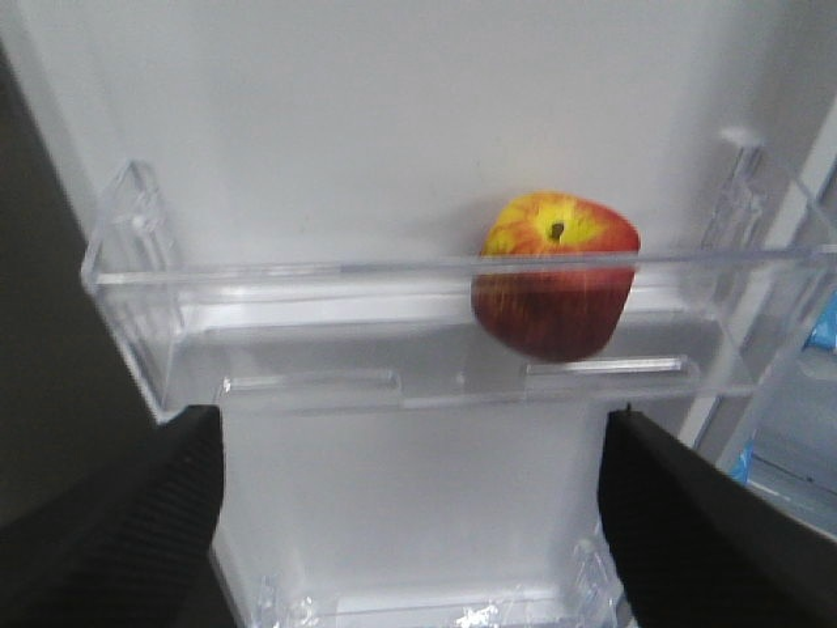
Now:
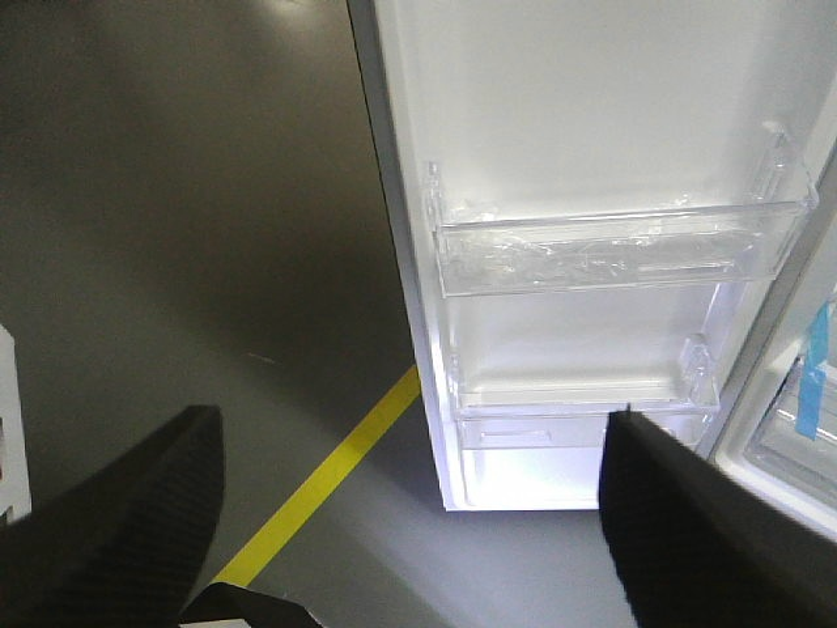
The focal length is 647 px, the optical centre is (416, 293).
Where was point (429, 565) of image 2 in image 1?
out of view
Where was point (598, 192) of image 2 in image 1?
[431, 586]
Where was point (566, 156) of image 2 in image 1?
[398, 566]
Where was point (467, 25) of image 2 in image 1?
[292, 498]
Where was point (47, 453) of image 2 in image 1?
out of view
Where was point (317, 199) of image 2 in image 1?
hidden
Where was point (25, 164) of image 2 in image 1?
out of view
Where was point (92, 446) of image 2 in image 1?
out of view
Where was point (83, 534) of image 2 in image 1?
on the gripper
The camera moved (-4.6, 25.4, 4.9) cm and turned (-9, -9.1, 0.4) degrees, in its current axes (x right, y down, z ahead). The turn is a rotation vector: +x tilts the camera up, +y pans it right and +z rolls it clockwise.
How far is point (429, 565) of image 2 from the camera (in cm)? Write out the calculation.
In image 1: out of view, so can't triangulate
Depth: about 107.2 cm
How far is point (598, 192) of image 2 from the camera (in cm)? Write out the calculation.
In image 1: (431, 586)
Lens distortion: small
Corrected for the turn = (431, 586) rotated by (9, 9.1, -0.4) degrees = (533, 474)
Parallax in y = 474 - 192 = 282 px
Pixels from centre = 474 - 293 = 181 px
Depth = (focal length * move down - pixels from centre * move ahead) / parallax = (647 * 25.4 - 181 * 4.9) / 282 = (16433.8 - 886.9) / 282 = 15546.9 / 282 = 55.1 cm
